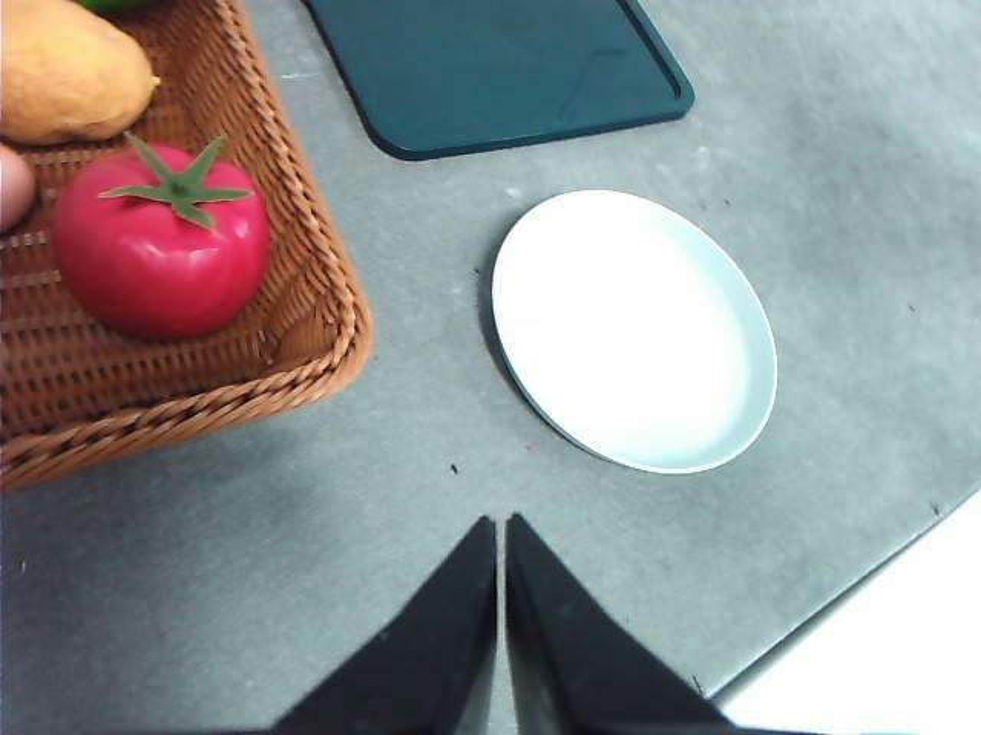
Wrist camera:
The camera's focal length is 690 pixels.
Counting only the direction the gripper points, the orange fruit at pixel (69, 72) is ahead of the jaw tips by 21.9 centimetres.
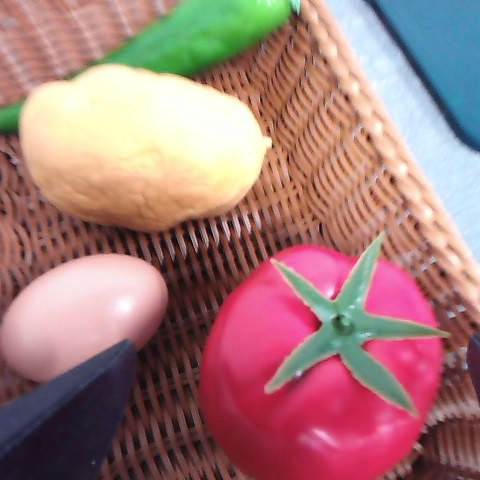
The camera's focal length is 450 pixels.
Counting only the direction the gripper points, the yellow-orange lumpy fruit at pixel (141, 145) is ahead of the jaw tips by 6.4 centimetres.
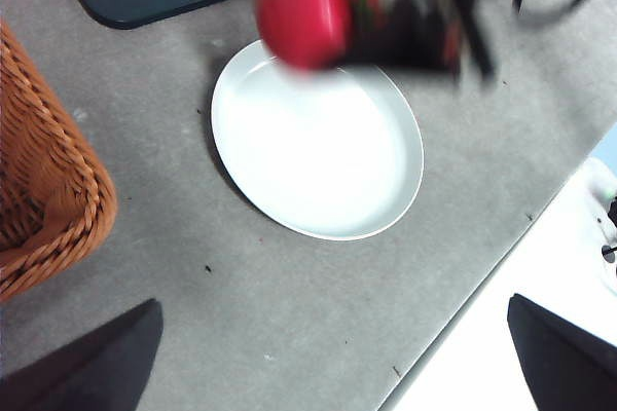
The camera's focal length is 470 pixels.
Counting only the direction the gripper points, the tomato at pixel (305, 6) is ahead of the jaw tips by 12.3 centimetres.
